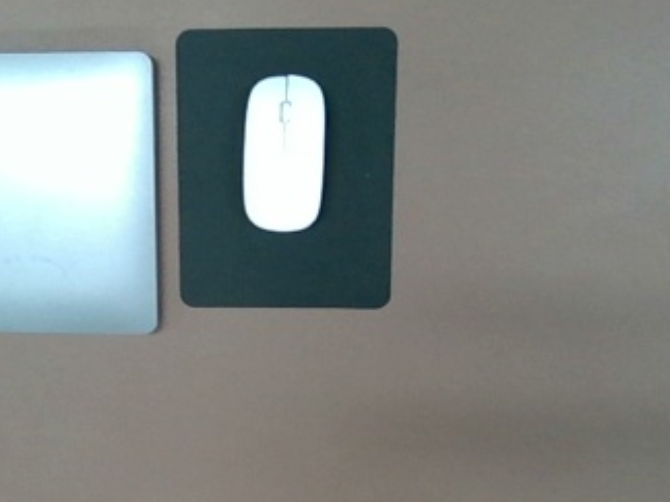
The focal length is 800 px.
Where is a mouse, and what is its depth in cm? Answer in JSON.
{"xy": [284, 110], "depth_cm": 58.5}
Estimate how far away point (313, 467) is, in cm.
65.5
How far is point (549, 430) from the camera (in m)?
0.641
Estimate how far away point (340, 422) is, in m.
0.647
